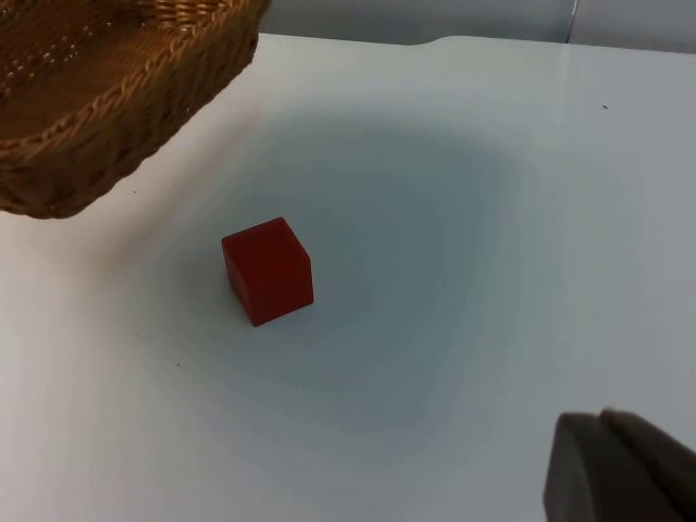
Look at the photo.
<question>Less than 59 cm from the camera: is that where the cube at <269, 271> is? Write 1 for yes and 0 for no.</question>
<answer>1</answer>
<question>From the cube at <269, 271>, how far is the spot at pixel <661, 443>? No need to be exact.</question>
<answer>about 37 cm</answer>
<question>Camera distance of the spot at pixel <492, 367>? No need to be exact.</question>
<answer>about 47 cm</answer>
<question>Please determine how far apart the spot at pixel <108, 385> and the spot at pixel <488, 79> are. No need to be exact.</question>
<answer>about 50 cm</answer>
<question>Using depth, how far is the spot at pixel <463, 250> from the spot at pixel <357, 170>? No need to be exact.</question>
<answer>about 13 cm</answer>
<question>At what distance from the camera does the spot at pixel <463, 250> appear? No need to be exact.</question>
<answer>about 54 cm</answer>
